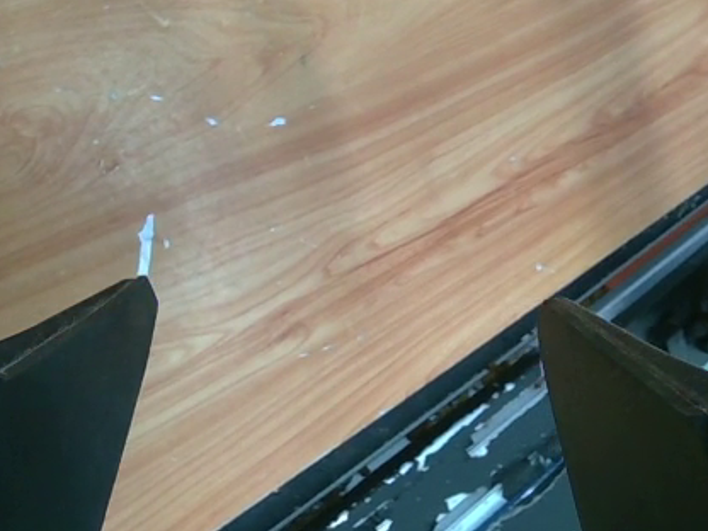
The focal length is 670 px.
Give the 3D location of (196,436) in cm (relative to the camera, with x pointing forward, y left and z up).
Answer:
(25.0, 5.9, -6.3)

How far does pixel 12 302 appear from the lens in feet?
0.68

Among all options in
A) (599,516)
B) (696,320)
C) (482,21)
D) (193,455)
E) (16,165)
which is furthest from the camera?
(696,320)

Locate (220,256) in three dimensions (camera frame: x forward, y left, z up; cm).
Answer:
(24.3, 4.9, 0.4)

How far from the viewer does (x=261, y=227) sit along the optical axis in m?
0.25

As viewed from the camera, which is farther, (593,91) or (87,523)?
(593,91)

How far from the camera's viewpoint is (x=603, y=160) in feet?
1.17

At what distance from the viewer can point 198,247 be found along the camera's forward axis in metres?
0.24

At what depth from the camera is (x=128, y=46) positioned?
213mm

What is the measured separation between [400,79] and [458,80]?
32 mm

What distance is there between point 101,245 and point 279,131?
7.7 cm

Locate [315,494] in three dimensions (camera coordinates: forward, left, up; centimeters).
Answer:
(29.6, 1.7, -10.0)

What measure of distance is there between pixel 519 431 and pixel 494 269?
0.09 m

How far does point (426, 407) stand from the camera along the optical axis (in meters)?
0.32

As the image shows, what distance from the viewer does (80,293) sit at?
8.59 inches

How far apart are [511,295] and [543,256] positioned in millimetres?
29

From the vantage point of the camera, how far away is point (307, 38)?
0.25 m

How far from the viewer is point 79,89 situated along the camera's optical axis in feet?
0.68

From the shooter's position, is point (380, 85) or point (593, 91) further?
point (593, 91)

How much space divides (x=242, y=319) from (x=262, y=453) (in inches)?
2.23

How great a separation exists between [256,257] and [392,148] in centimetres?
7.5

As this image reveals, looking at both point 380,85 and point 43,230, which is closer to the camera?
point 43,230

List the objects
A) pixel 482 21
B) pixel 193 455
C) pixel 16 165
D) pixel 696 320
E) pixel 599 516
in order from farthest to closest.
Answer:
1. pixel 696 320
2. pixel 482 21
3. pixel 193 455
4. pixel 16 165
5. pixel 599 516
